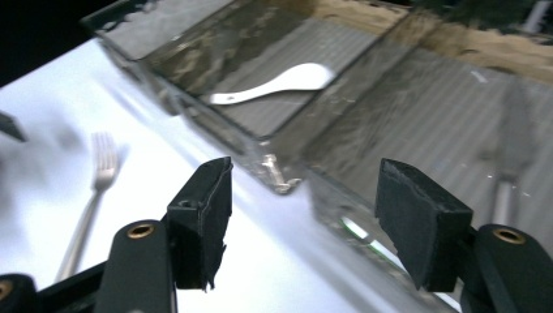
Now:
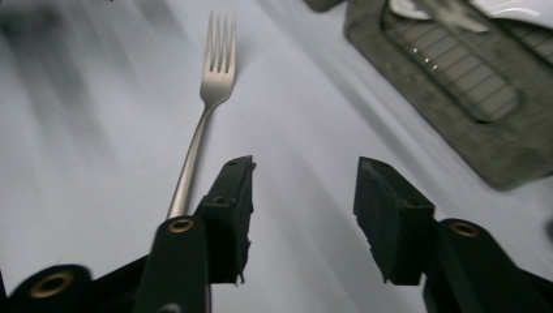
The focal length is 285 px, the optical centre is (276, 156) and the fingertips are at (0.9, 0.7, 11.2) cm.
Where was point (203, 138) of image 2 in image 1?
[92, 216]
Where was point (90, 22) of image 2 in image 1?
[19, 156]
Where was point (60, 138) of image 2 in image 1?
out of view
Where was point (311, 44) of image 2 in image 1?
[167, 137]
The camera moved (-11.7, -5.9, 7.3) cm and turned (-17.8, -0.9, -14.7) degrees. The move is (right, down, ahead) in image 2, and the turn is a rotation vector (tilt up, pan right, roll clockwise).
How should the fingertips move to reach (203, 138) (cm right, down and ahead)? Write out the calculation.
In image 1: (92, 216)
Lens distortion: small
With the camera's turn undone = (92, 216) rotated by (17.8, 0.9, 14.7) degrees = (99, 79)
Parallax in x = 99 - 203 = -104 px
Pixels from centre = 99 - 276 = -177 px
Depth = (focal length * move right - pixels from centre * move ahead) / parallax = (285 * (-11.7) - (-177) * 7.3) / (-104) = (-3334.5 - (-1292.1)) / (-104) = -2042.4 / (-104) = 19.6 cm
Right of the camera = (x - centre x) * depth / focal length = (203 - 276) * 19.6 / 285 = -5.0 cm
Down from the camera = (y - centre y) * depth / focal length = (138 - 156) * 19.6 / 285 = -1.2 cm
From the fingertips = (right, down, depth) - fingertips = (-5.0, -1.2, 19.6) - (0.9, 0.7, 11.2) = (-5.9, -1.9, 8.4) cm
Would closing now pinch that exact spot? no
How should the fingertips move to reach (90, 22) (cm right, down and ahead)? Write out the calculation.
In image 1: (19, 156)
Lens distortion: small
With the camera's turn undone = (19, 156) rotated by (17.8, 0.9, 14.7) degrees = (26, -6)
Parallax in x = 26 - 90 = -64 px
Pixels from centre = 26 - 276 = -250 px
Depth = (focal length * move right - pixels from centre * move ahead) / parallax = (285 * (-11.7) - (-250) * 7.3) / (-64) = (-3334.5 - (-1825)) / (-64) = -1509.5 / (-64) = 23.6 cm
Right of the camera ~ -15.6 cm
Down from the camera ~ -11.2 cm
From the fingertips = (right, down, depth) - fingertips = (-15.6, -11.2, 23.6) - (0.9, 0.7, 11.2) = (-16.5, -11.9, 12.4) cm
Would closing now pinch that exact spot? no
